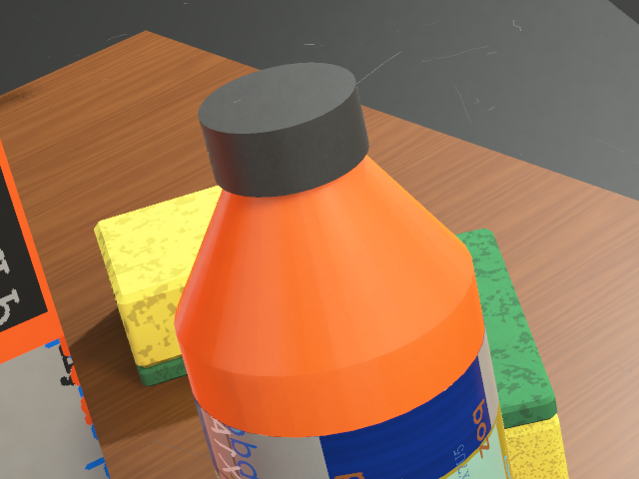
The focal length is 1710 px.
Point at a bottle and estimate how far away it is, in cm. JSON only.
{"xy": [329, 301], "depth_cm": 31.0}
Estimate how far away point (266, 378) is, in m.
0.313
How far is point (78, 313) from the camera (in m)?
0.551
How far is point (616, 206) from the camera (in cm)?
54.1
